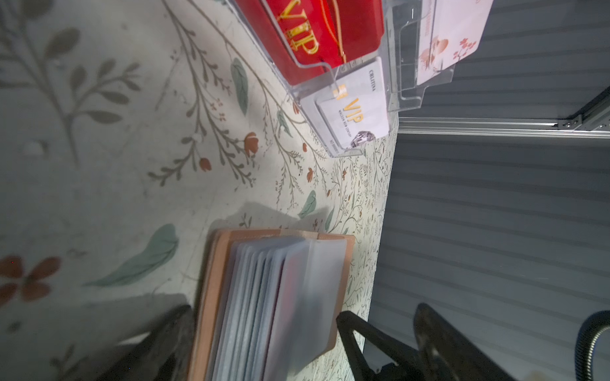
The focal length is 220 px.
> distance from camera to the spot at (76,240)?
6.1 centimetres, roughly.
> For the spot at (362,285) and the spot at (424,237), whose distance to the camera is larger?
I think the spot at (424,237).
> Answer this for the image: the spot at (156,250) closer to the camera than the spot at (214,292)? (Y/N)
Y
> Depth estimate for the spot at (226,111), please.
Its depth is about 10.2 centimetres.
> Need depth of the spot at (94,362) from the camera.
I'd say 6.9 centimetres.
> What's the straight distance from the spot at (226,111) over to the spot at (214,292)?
Roughly 7.8 centimetres.
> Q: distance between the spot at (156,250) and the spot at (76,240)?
roughly 2.3 centimetres
